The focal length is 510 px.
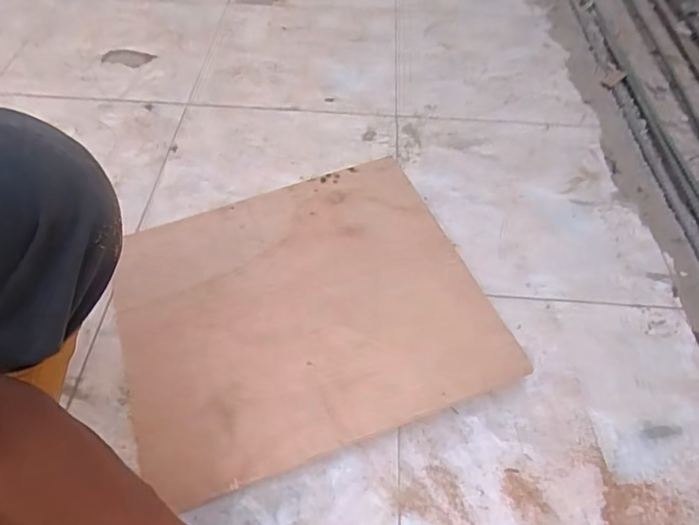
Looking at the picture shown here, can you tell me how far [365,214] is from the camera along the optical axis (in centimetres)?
74.8

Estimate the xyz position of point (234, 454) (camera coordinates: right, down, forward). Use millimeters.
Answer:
(-128, 213, 551)

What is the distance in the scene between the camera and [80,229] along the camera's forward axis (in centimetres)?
30.4

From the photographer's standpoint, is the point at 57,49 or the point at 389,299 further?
the point at 57,49

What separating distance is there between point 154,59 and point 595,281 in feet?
3.079

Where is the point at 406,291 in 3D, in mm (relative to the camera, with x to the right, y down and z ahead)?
(75, 39, 681)

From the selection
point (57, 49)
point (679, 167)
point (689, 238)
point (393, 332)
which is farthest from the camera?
point (57, 49)

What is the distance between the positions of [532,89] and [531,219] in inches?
14.14

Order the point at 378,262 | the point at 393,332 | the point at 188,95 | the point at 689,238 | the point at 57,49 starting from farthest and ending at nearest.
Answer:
1. the point at 57,49
2. the point at 188,95
3. the point at 689,238
4. the point at 378,262
5. the point at 393,332

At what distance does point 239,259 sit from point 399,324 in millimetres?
241

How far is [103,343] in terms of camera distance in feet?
2.134

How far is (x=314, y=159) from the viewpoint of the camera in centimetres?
86.5

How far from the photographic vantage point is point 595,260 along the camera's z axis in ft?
2.520

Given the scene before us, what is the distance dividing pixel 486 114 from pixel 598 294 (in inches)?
16.78

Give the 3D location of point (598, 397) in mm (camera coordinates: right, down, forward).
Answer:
(305, 166, 635)

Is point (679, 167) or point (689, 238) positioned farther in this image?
point (679, 167)

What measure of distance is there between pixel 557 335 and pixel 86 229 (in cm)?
60.0

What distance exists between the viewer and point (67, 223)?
29.8 cm

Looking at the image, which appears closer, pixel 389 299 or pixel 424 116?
pixel 389 299

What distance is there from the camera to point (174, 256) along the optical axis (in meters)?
0.713

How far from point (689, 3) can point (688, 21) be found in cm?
7.4

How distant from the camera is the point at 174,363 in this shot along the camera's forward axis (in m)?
0.621

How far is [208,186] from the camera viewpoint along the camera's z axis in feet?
2.768
